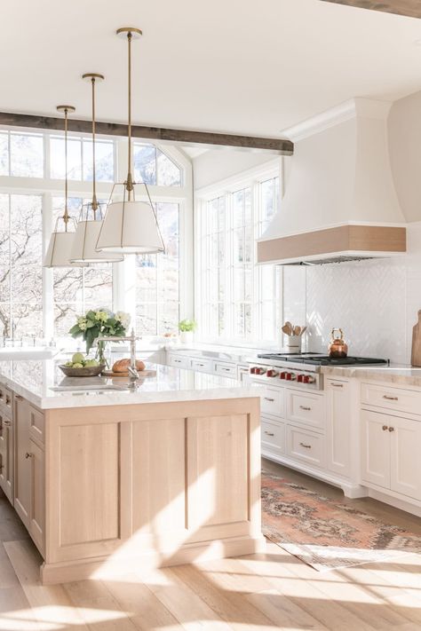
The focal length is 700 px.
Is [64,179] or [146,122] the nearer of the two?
[146,122]

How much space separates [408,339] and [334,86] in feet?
6.21

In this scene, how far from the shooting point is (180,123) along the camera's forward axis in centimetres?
581

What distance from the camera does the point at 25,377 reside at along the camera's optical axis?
4309mm

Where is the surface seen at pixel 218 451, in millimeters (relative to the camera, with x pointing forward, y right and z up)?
(3742, 40, -722)

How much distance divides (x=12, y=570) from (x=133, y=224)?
185cm

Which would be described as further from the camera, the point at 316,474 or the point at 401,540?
the point at 316,474

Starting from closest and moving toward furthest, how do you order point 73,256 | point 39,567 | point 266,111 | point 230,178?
point 39,567 < point 73,256 < point 266,111 < point 230,178

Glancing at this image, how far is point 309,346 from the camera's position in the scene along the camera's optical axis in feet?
21.2

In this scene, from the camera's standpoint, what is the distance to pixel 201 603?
317 centimetres

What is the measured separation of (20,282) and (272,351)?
3.14m

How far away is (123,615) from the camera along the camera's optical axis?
3.04 meters

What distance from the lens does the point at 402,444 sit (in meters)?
4.47

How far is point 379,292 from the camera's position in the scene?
18.0 feet

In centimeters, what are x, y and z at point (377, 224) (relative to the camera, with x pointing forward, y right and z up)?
(514, 122, 66)

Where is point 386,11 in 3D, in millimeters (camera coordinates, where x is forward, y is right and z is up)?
(2859, 716, 1237)

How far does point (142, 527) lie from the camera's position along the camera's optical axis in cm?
358

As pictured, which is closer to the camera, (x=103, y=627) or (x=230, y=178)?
(x=103, y=627)

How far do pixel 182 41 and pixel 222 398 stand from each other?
206 cm

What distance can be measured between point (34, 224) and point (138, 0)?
4.99 meters

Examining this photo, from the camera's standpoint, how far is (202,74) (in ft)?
15.2

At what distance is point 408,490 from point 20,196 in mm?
5644

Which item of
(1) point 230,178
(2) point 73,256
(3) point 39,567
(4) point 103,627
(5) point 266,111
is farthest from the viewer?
(1) point 230,178
